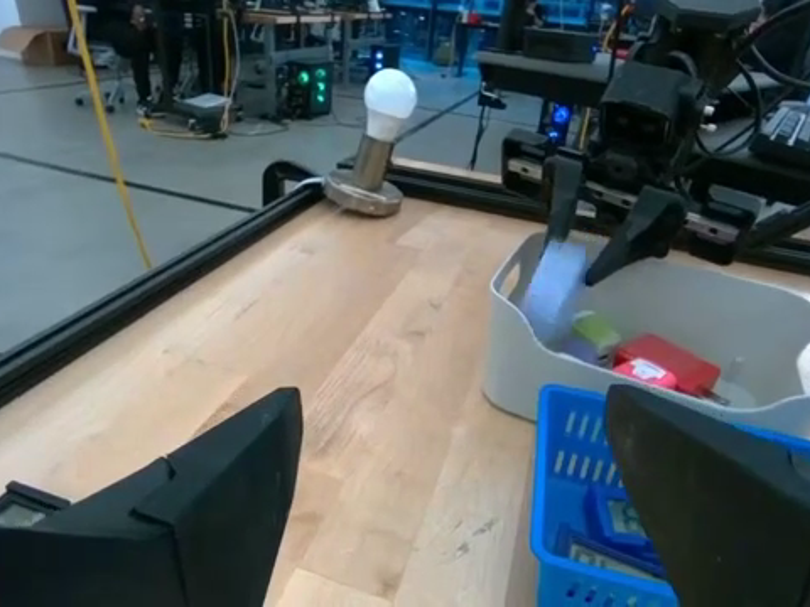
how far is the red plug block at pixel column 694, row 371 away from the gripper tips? Around 319 mm
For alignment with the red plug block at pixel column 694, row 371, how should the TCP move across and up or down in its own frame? 187 mm to the right, then 109 mm down
